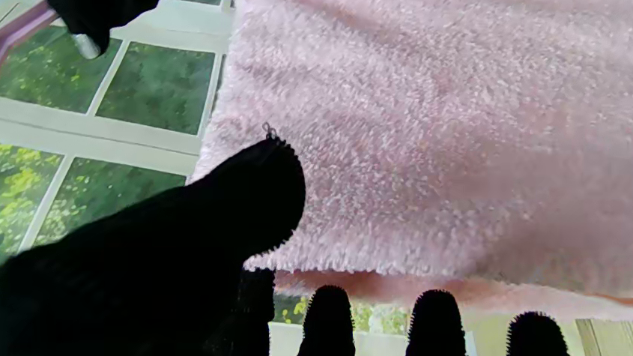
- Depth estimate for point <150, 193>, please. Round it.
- Around 0.62 metres.
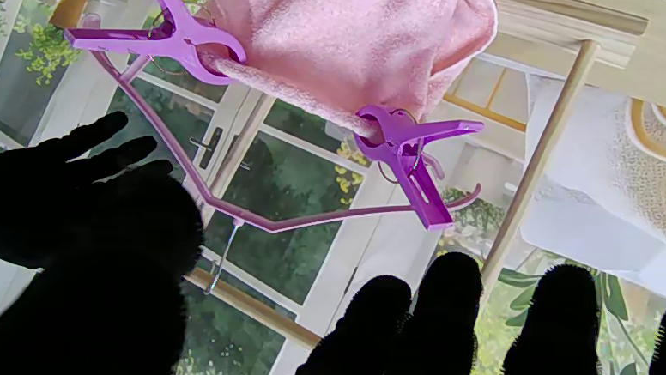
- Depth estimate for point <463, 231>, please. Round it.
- Around 0.64 metres.
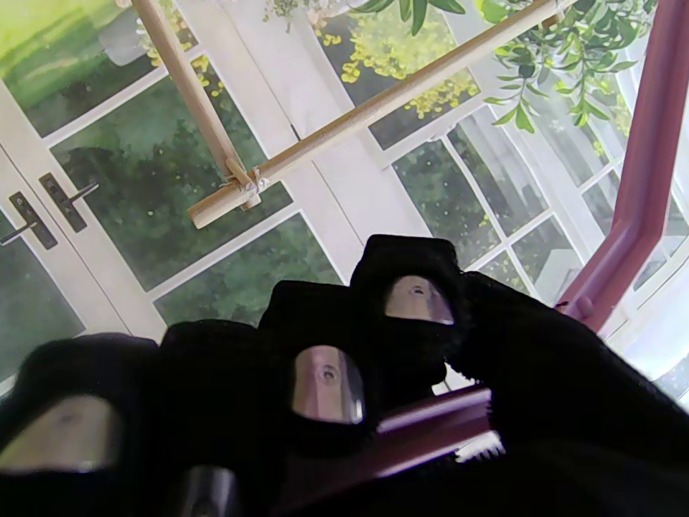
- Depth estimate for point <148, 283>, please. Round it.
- Around 0.45 metres.
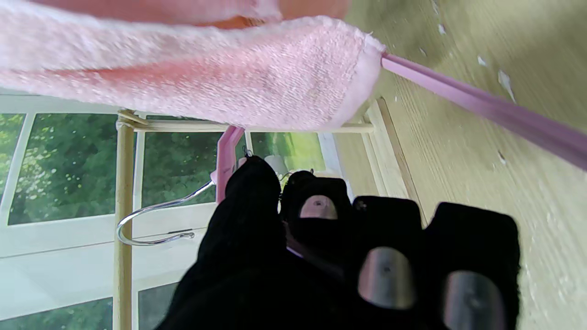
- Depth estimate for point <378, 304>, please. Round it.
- Around 0.07 metres.
